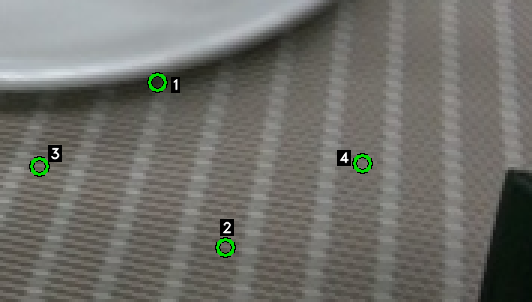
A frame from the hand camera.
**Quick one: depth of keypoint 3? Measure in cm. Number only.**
14.0

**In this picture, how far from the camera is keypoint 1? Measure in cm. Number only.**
15.7

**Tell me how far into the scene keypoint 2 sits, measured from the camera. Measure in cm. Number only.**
13.3

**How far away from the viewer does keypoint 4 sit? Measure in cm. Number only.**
15.0

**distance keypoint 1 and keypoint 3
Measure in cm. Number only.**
3.5

